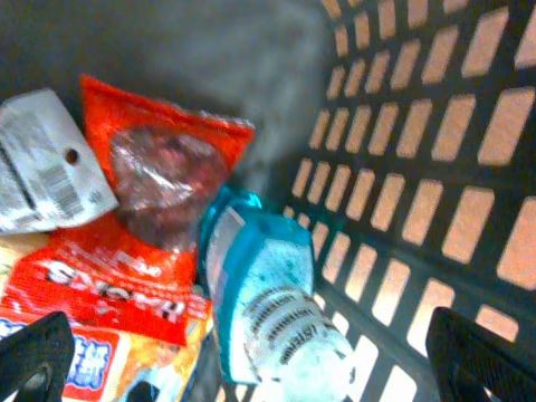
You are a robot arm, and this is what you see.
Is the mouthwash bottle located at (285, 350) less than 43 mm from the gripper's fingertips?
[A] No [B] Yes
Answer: B
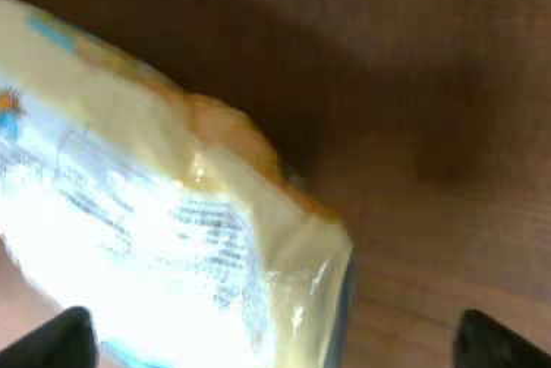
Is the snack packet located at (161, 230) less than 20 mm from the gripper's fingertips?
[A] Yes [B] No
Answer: B
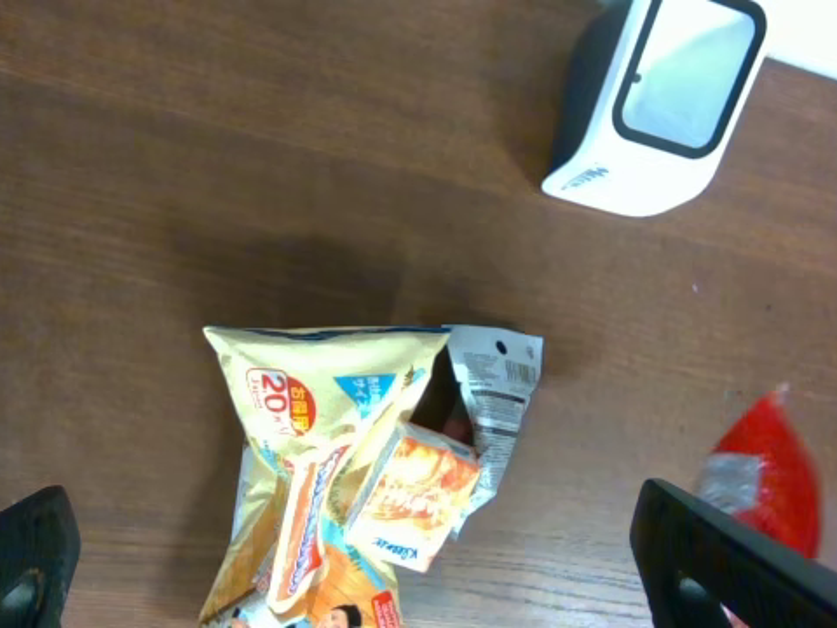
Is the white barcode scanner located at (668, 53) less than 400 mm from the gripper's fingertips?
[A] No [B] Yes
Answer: B
